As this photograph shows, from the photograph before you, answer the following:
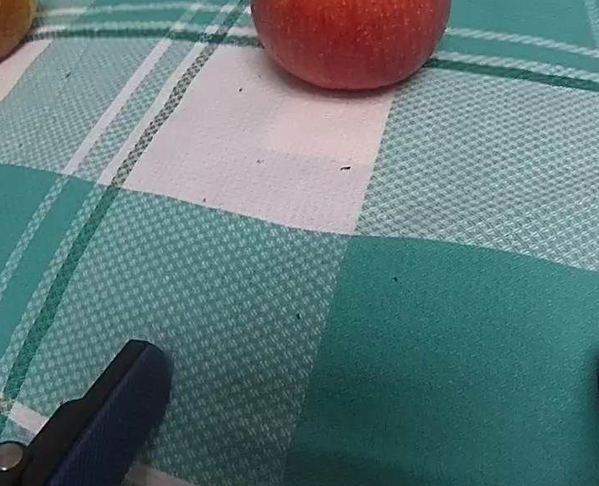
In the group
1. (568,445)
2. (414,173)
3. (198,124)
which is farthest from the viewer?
(198,124)

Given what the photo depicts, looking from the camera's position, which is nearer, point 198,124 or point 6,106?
point 198,124

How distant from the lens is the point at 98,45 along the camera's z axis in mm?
207

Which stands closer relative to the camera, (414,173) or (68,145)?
(414,173)

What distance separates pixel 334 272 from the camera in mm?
127

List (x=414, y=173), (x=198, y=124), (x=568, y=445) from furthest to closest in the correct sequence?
(x=198, y=124) → (x=414, y=173) → (x=568, y=445)

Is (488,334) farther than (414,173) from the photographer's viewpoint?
No

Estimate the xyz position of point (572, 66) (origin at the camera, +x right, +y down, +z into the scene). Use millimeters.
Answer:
(100, -65, 161)

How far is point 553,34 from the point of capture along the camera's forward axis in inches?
6.81

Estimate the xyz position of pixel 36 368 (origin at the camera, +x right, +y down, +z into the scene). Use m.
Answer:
(-0.072, 0.034, 0.122)

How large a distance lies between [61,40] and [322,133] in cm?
15.3

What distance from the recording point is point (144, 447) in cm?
10.8

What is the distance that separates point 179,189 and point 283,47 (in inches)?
2.10

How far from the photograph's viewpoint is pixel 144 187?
152 mm

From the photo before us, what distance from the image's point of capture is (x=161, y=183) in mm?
152

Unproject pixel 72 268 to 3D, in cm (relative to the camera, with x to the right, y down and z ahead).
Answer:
(-6.7, 0.8, 13.9)

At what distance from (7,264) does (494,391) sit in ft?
0.469

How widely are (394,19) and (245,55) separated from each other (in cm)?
7.0

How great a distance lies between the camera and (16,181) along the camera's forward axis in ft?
0.537

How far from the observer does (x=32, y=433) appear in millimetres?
112

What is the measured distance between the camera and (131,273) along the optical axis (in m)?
0.135

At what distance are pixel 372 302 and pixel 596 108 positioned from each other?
10.5 cm

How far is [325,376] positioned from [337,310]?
0.67 inches
